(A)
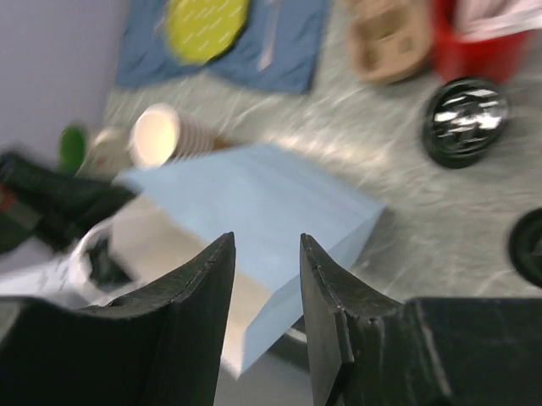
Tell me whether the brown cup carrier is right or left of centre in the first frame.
right

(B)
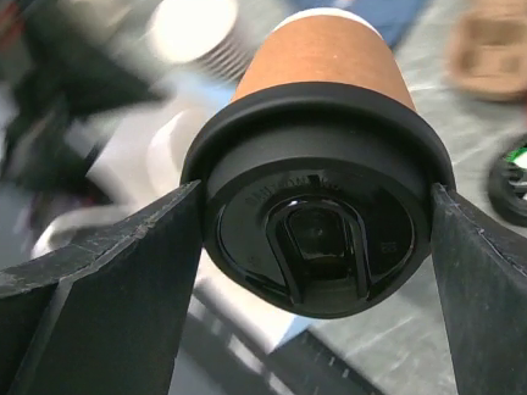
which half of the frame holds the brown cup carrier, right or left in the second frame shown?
right

